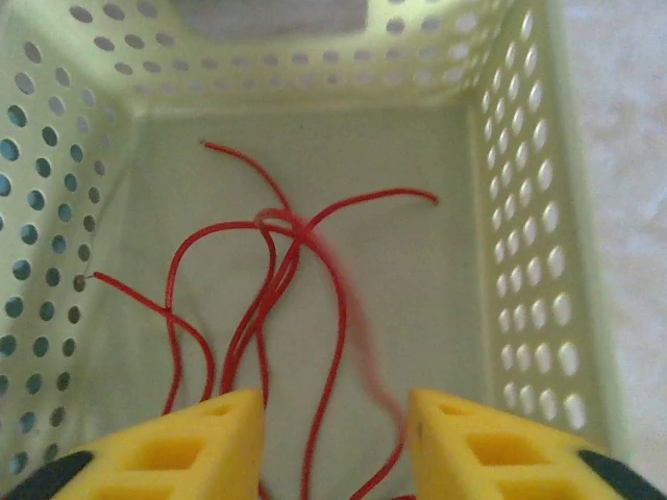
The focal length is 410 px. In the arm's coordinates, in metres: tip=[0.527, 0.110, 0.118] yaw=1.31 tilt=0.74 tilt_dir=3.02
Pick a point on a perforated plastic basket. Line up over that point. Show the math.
Perforated plastic basket: at (443, 98)
Where the gripper would land: (360, 390)
Gap right in the image ≈ 0.047 m
Gap up in the image ≈ 0.146 m
Image right, in the arm's axes = (cos(yaw), sin(yaw)) = (cos(1.31), sin(1.31)) = (0.258, 0.966)
Image up, in the arm's axes = (-sin(yaw), cos(yaw)) = (-0.966, 0.258)
Move = gap right × image right + gap up × image up = 0.047 × (0.258, 0.966) + 0.146 × (-0.966, 0.258) = (-0.129, 0.083) m
Goal = tip + move = (0.527, 0.110) + (-0.129, 0.083) = (0.398, 0.193) m
Length of the move = √((-0.129)² + 0.083²) = 0.153 m
Lined up before moving (within 0.02 m)? 0.153 ≥ 0.02, so no
